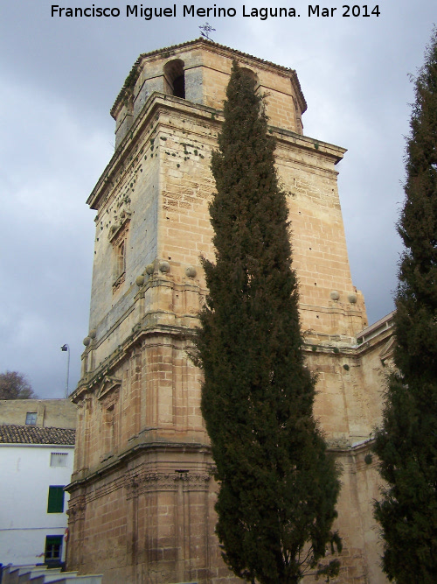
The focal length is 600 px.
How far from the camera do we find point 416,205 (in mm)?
8617

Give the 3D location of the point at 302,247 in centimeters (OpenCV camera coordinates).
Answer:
(231, -122, 1631)

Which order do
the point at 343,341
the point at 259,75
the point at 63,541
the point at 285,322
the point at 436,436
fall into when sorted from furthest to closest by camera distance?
the point at 63,541 → the point at 259,75 → the point at 343,341 → the point at 285,322 → the point at 436,436

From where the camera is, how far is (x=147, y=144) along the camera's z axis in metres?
16.6

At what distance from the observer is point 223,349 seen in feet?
29.3

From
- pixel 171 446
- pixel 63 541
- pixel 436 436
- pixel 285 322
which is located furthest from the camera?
pixel 63 541

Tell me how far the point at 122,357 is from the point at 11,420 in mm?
19888

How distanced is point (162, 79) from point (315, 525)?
1369cm

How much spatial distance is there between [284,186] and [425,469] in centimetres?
1105

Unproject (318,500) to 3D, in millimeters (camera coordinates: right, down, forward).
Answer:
(1346, 2799, 8008)

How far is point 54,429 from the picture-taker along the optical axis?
1139 inches

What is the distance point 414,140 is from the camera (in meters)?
9.26

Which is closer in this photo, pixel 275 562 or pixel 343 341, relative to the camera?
pixel 275 562

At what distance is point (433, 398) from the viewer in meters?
7.59

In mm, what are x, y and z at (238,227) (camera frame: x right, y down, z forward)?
(328, -1077, 9914)

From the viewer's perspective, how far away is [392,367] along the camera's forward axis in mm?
13492

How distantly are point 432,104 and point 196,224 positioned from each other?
7.16 meters

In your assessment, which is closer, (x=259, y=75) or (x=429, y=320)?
(x=429, y=320)

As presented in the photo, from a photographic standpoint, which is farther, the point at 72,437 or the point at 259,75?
the point at 72,437

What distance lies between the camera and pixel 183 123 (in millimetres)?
16359

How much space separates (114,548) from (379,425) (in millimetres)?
6366

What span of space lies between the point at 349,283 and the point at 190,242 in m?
4.74

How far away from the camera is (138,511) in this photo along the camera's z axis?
11734 mm
